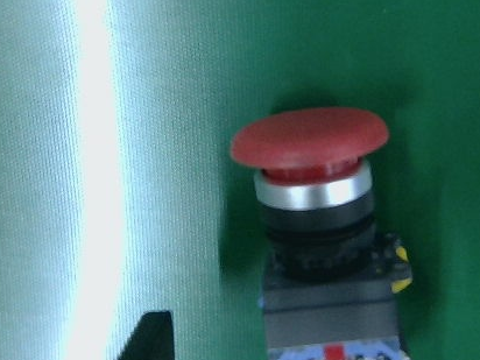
the red round-topped button located at <311, 143> above/below tool axis (wrist cam): up 5.6 centimetres
